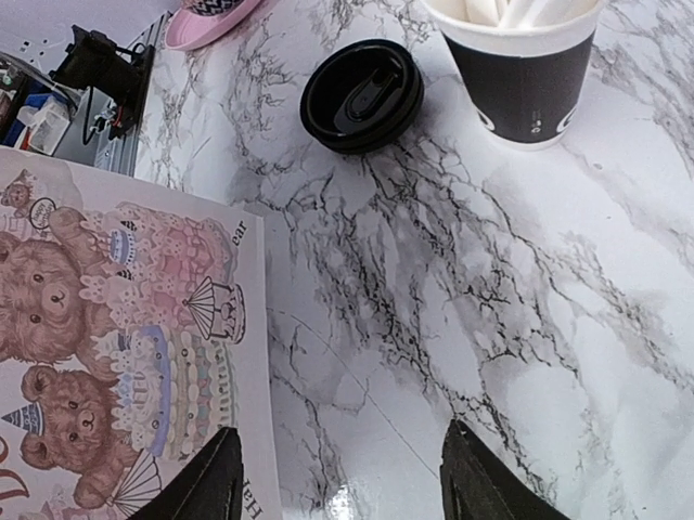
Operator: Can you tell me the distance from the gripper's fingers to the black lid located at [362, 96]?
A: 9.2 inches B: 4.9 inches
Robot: A
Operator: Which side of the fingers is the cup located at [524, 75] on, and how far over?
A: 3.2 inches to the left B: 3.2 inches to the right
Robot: B
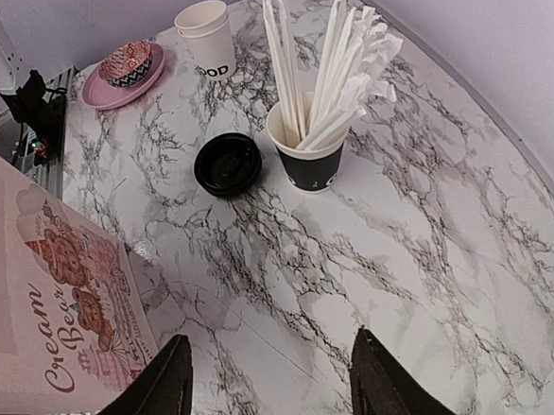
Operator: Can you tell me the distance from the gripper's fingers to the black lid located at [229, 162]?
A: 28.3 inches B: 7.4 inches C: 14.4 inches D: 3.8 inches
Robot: C
